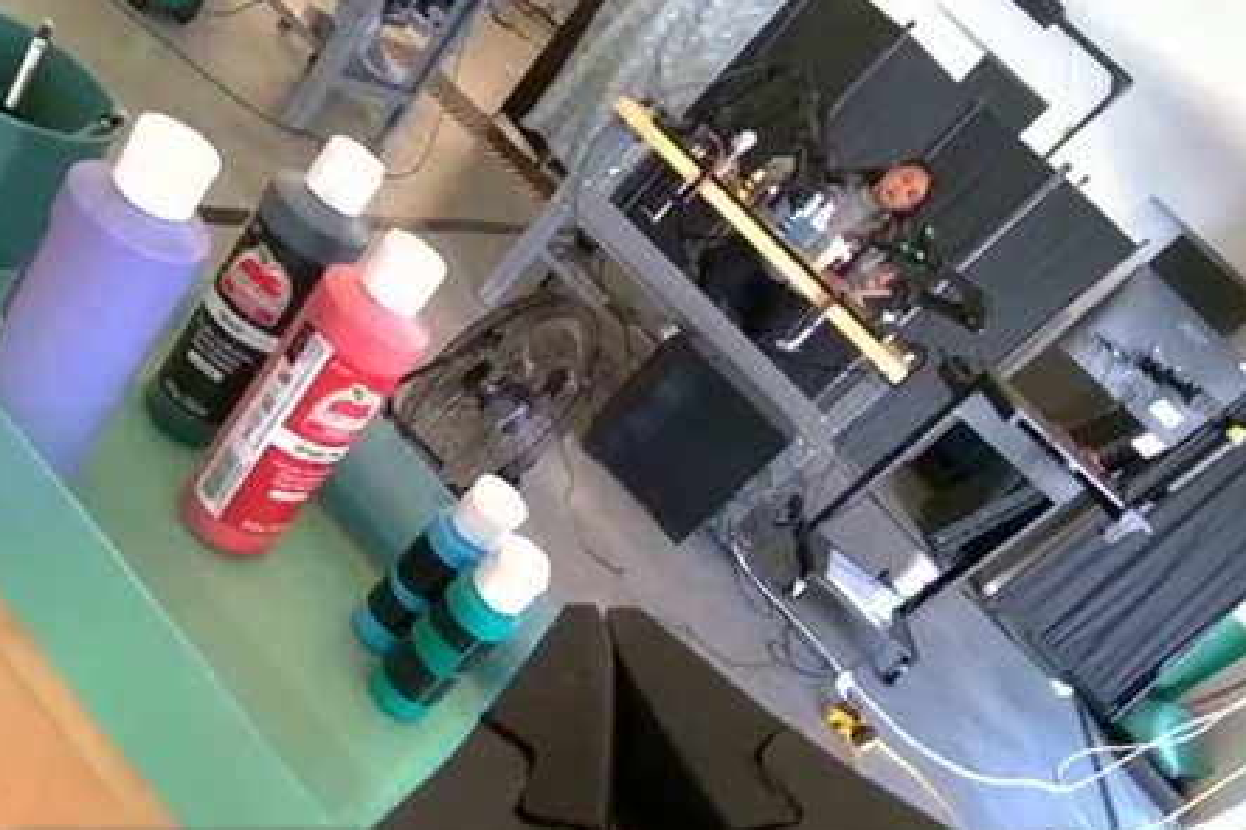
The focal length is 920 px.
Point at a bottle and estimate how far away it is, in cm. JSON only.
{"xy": [307, 229], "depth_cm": 38.8}
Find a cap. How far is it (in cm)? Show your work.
Pixel: (170, 161)
Endpoints: (140, 210), (188, 127)
Size in pixels = √((188 − 140)² + (210 − 127)²) = 96 px
Real size ≈ 3.1 cm
Distance from the camera = focal length × real size / size in pixels = 920 × 3.1 / 96 = 29.7 cm
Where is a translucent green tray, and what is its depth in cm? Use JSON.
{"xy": [206, 620], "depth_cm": 38.6}
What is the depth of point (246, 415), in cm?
38.7
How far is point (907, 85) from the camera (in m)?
4.326
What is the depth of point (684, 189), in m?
3.004
